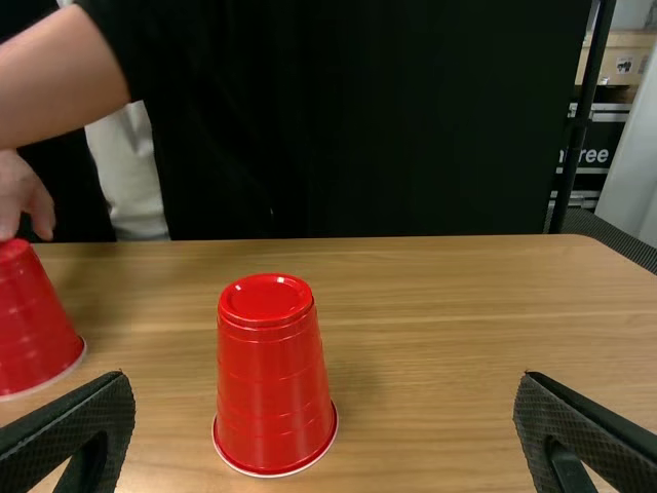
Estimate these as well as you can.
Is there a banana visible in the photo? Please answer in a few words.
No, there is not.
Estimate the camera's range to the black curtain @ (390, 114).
Roughly 74.5 cm
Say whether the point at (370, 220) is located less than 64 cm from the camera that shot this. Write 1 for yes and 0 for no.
0
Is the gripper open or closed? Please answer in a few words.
The gripper is open.
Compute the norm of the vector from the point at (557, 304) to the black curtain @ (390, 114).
Roughly 44.7 cm
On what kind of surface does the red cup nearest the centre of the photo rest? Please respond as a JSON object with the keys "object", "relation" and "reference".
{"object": "red cup", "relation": "on", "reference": "wooden table"}
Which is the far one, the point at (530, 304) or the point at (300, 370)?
The point at (530, 304)
